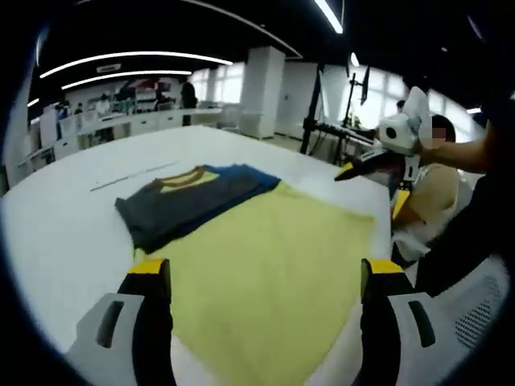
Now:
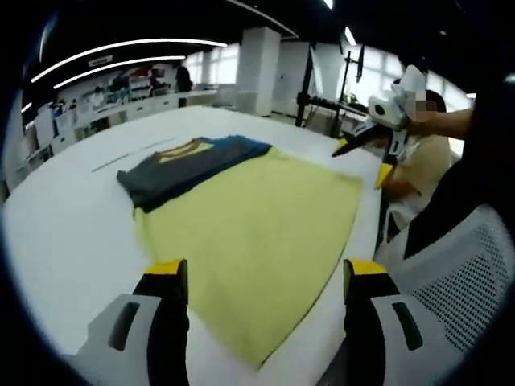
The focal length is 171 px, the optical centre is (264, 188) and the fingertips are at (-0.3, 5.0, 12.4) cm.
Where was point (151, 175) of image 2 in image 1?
[152, 209]
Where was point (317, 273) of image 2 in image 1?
[330, 322]
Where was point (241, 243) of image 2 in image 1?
[251, 296]
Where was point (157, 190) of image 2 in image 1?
[159, 228]
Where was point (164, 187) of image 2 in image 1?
[167, 227]
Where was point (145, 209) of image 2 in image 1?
[146, 250]
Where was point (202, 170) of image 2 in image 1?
[207, 207]
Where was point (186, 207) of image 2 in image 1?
[191, 250]
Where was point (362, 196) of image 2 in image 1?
[374, 239]
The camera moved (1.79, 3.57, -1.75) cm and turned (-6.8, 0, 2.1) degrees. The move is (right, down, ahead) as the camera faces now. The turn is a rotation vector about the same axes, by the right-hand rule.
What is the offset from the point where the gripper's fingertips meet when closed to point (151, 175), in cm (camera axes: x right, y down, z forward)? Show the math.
Same point in image 1: (152, 209)
Lens distortion: too large to triangulate
Depth by eye ≈ 26.8 cm
Right of the camera ≈ -21.0 cm
Down from the camera ≈ -2.4 cm
From the fingertips = (right, down, depth) − fingertips = (-21.0, -2.4, 26.8) − (-0.3, 5.0, 12.4) = (-20.7, -7.4, 14.4) cm
If I closed now, would that point be between the fingertips? no
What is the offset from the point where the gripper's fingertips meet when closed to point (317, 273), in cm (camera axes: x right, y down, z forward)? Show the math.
Same point in image 1: (330, 322)
Lens distortion: too large to triangulate
Depth by eye ≈ 16.4 cm
Right of the camera ≈ 5.8 cm
Down from the camera ≈ 9.3 cm
From the fingertips = (right, down, depth) − fingertips = (5.8, 9.3, 16.4) − (-0.3, 5.0, 12.4) = (6.1, 4.3, 4.0) cm
If I closed now, would that point be between the fingertips? no
